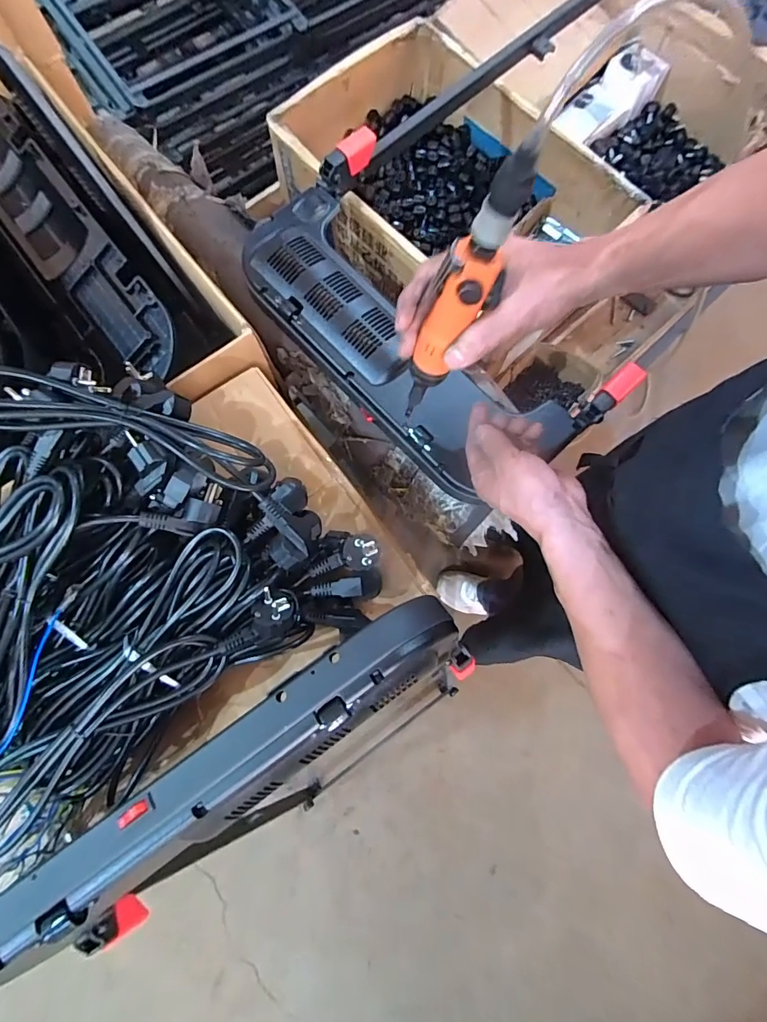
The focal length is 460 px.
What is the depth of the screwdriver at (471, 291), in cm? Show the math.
Edge pixels: (533, 133), (406, 415)
Physical size parallel to the image plane ≈ 25.4 cm
Size in pixels = √((533 − 406)² + (415 − 133)²) = 309 px
Depth = focal length × physical size ÷ size in pixels = 460 × 25.4 ÷ 309 = 37.8 cm
